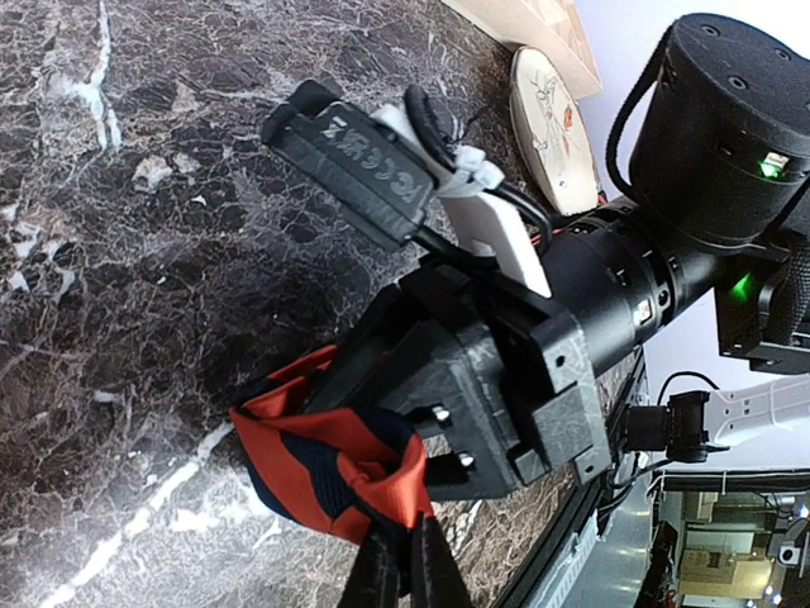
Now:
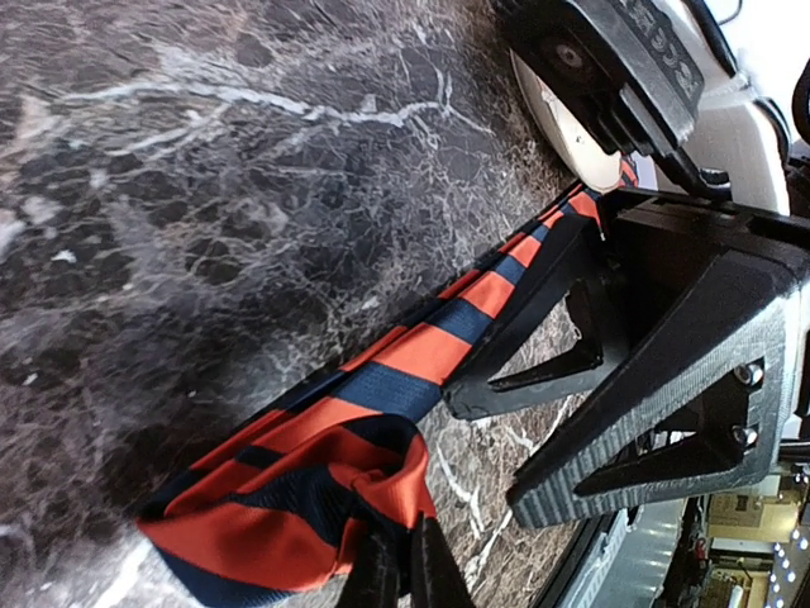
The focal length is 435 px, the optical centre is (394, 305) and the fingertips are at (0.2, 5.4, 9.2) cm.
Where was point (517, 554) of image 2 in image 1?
[498, 524]
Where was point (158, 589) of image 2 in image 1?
[223, 473]
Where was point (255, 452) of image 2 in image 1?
[316, 374]
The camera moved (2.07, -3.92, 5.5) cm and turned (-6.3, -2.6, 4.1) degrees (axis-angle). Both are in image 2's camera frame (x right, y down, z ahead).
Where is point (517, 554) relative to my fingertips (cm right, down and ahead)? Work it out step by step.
Same point in image 1: (498, 524)
Lens distortion: too large to triangulate
Estimated depth ≈ 24.2 cm
Right of the camera ≈ 7.9 cm
Down from the camera ≈ 16.0 cm
Offset = (right, down, depth) - fingertips = (7.9, 16.0, 24.2) - (0.2, 5.4, 9.2) = (7.7, 10.6, 15.0) cm
If I closed now, would that point be between the fingertips? no
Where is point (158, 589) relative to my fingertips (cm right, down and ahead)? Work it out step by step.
Same point in image 1: (223, 473)
Lens distortion: too large to triangulate
Estimated depth ≈ 10.4 cm
Right of the camera ≈ -7.5 cm
Down from the camera ≈ 9.0 cm
Offset = (right, down, depth) - fingertips = (-7.5, 9.0, 10.4) - (0.2, 5.4, 9.2) = (-7.7, 3.6, 1.2) cm
If I closed now, would that point be between the fingertips? no
